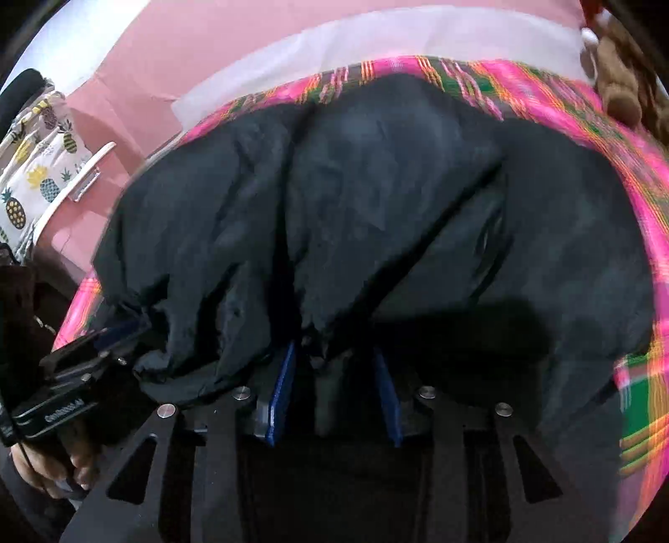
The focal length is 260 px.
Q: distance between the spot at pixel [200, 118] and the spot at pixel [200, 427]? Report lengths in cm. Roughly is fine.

104 centimetres

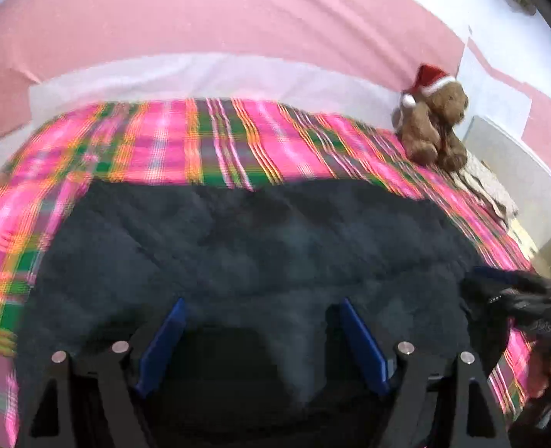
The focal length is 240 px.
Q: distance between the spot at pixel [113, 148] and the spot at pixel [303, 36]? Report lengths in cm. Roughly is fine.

64 centimetres

